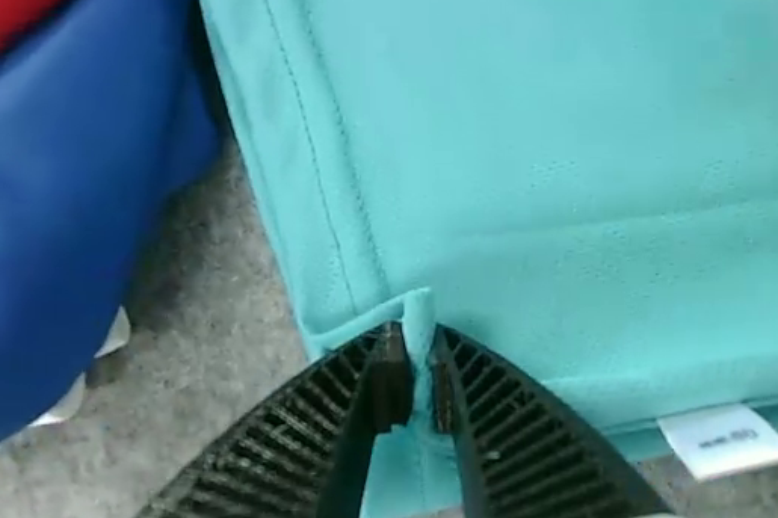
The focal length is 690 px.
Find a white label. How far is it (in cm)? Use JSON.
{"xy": [722, 441], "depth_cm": 11.9}
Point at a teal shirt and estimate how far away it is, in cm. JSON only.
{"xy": [602, 121], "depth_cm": 13.2}
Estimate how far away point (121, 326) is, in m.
0.15
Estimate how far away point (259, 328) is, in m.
0.15
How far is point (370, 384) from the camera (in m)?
0.11
